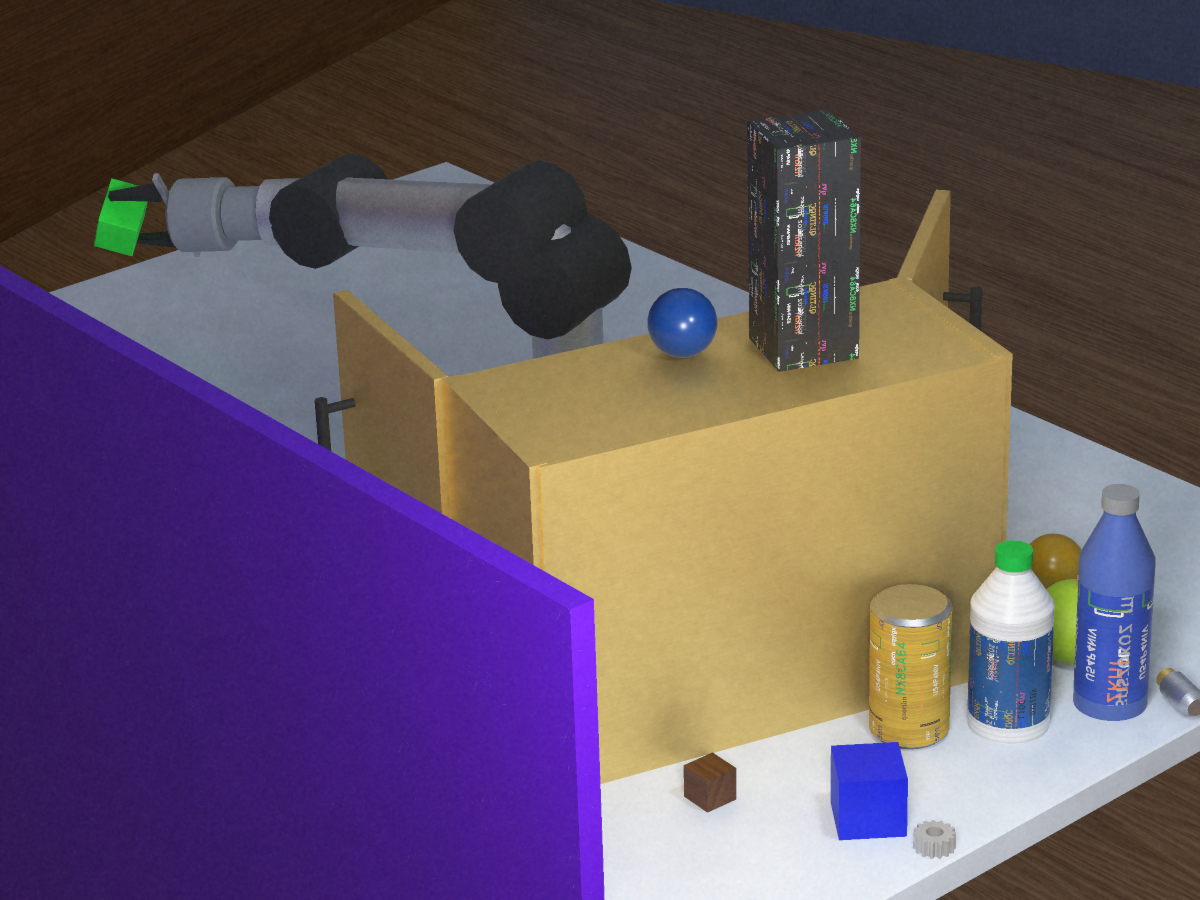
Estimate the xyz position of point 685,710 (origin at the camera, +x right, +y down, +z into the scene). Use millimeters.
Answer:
(69, 210, 2496)

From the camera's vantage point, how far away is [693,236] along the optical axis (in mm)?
5457

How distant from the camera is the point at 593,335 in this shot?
2922mm

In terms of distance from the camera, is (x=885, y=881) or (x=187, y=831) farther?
(x=187, y=831)

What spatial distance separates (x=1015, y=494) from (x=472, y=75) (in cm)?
347.5

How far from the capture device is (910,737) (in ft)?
8.242

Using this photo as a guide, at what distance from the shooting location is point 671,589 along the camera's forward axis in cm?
244.0

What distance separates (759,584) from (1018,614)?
8.21 inches

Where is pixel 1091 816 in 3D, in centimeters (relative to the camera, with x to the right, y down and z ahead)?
(60.4, 45.0, 379.7)

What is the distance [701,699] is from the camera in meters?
2.498

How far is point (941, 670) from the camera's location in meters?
2.494

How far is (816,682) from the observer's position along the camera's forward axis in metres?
2.542

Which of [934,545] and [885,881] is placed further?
[934,545]

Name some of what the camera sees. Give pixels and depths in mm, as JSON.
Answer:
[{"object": "block", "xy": [710, 782], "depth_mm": 2438}, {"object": "bottle", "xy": [1010, 651], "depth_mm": 2484}]

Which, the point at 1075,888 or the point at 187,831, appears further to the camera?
the point at 1075,888

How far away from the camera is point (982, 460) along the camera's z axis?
252.1 centimetres

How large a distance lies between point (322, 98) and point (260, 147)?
10.90 inches

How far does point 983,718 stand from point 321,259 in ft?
3.023
